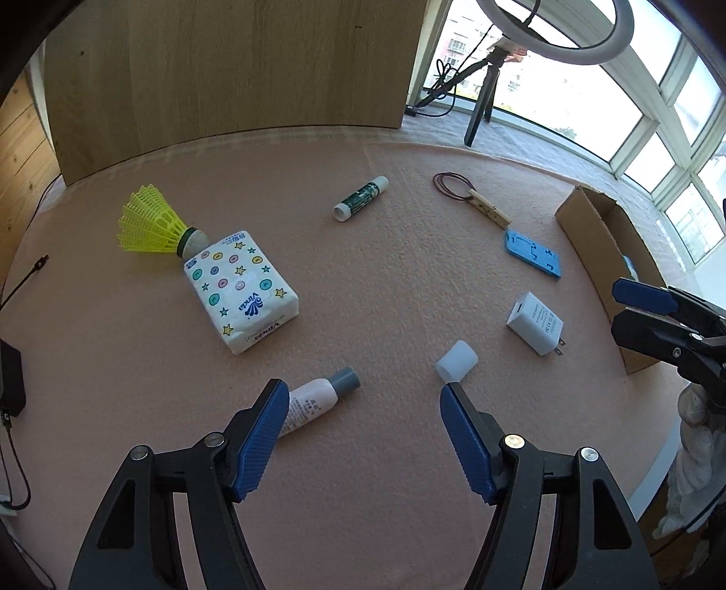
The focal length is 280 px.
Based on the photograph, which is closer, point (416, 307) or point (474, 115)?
point (416, 307)

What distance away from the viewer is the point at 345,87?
280 mm

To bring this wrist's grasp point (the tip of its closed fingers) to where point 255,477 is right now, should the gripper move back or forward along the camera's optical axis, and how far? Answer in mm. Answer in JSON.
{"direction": "back", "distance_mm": 59}

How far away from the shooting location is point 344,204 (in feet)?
0.751

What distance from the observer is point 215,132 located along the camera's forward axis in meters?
0.277

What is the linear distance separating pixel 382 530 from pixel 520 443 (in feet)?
0.407

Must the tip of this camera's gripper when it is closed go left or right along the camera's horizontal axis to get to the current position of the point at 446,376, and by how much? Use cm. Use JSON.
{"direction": "right", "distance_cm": 5.7}

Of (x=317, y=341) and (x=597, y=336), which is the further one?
(x=597, y=336)

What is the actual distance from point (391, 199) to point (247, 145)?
19.3 cm

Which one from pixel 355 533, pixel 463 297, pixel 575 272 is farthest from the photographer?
pixel 575 272

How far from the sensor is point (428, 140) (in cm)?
34.7

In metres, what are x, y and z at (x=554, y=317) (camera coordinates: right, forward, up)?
(0.169, 0.206, -0.007)

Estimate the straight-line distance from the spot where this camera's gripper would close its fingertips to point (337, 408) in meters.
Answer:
0.050

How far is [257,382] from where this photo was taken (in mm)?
166

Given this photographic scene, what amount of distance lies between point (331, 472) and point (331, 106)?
39.9 centimetres

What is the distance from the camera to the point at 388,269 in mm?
223

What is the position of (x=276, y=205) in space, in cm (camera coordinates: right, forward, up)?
(-8.1, 23.6, 9.5)

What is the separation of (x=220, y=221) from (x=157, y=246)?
0.065 m

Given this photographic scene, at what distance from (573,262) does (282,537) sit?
41.3 cm

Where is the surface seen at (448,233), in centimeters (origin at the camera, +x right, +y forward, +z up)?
(8.2, 25.6, 7.3)

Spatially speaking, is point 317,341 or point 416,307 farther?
point 416,307

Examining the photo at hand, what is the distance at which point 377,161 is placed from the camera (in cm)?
29.2

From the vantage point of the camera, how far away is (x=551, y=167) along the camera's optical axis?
0.428m

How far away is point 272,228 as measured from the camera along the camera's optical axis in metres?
0.223

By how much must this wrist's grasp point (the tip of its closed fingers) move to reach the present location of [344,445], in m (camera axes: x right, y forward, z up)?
(-0.012, 0.028, -0.050)

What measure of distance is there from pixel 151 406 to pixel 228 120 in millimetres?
340

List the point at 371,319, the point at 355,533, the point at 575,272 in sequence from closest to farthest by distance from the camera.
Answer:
1. the point at 355,533
2. the point at 371,319
3. the point at 575,272
